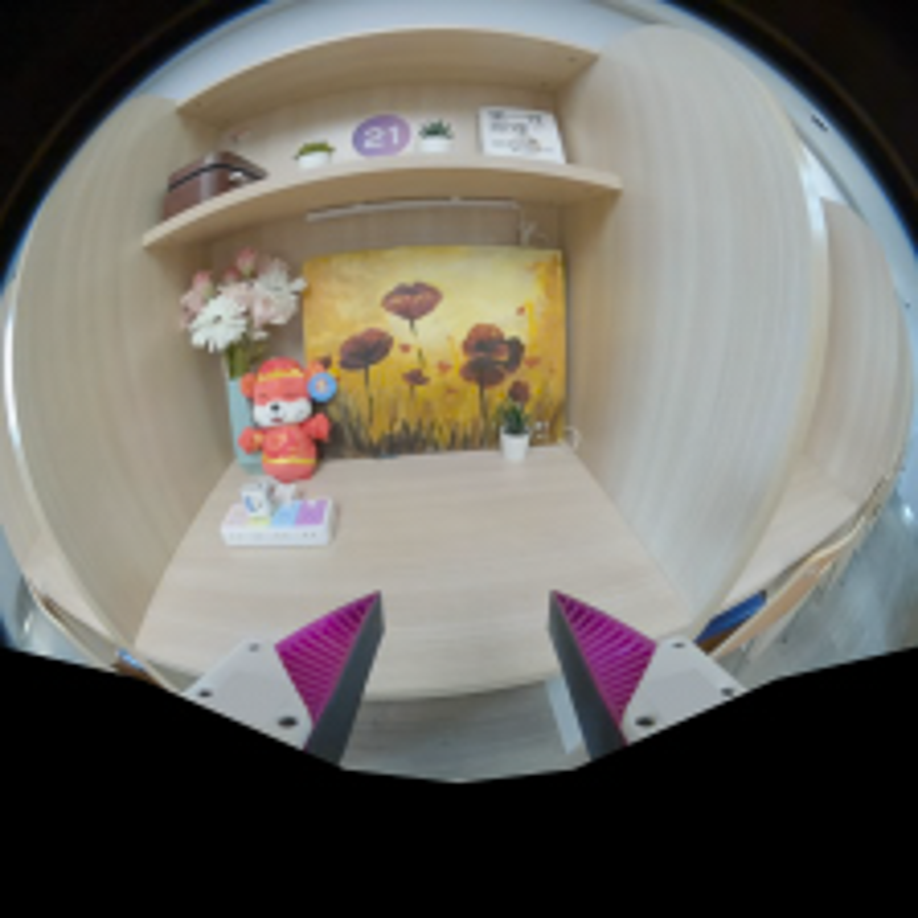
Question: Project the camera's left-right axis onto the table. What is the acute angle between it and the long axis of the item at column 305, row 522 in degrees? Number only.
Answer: 7

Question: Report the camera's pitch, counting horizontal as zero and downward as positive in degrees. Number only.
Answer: 30

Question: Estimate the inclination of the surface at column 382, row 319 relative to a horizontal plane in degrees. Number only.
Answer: 79

